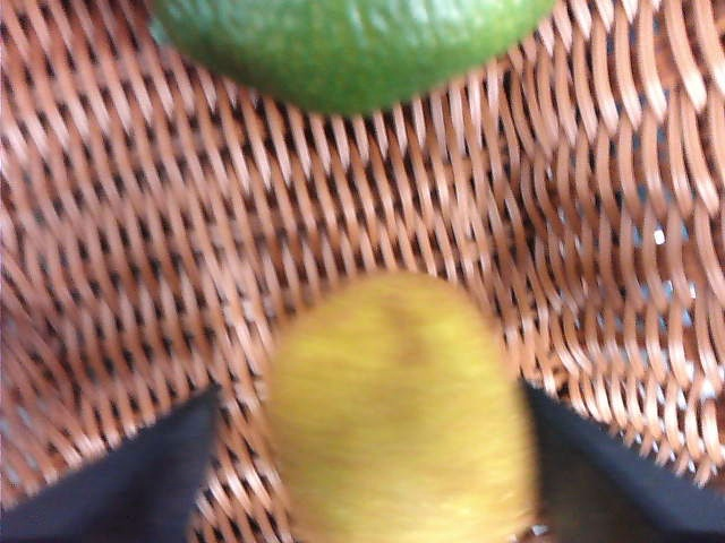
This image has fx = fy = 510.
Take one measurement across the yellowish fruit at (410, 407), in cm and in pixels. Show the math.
Physical size ≈ 5.5 cm
Opposite edges: (265, 407), (526, 407)
Size in pixels = 526 − 265 = 261 px
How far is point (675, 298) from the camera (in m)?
0.11
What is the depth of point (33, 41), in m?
0.12
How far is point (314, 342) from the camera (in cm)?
10.1
